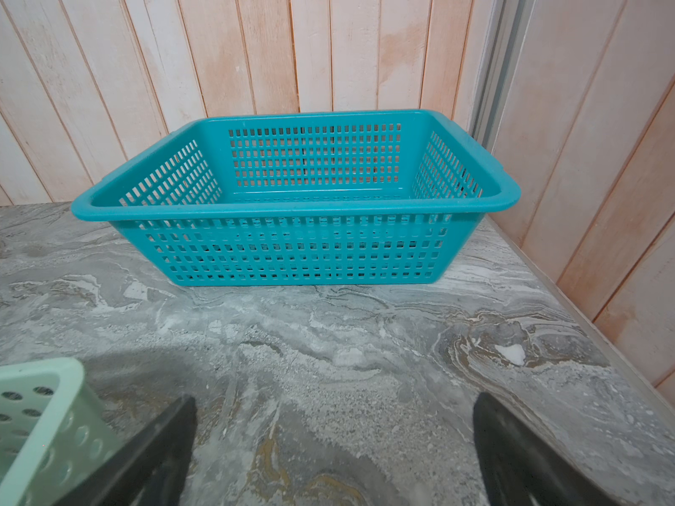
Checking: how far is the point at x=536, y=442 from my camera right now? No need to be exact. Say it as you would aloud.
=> Seven centimetres
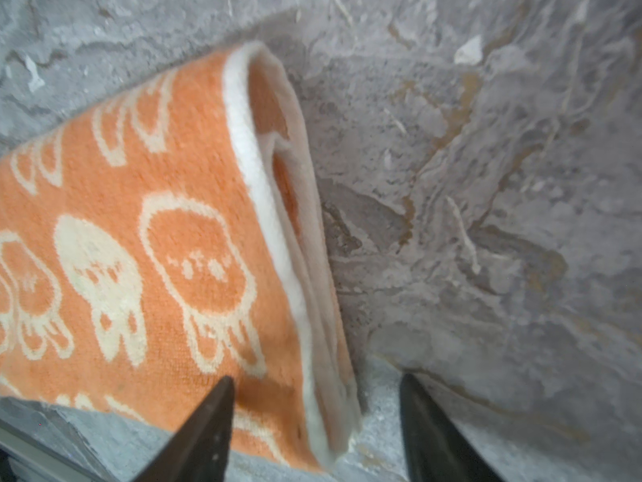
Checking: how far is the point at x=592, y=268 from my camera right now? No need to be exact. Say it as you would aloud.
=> Seven centimetres
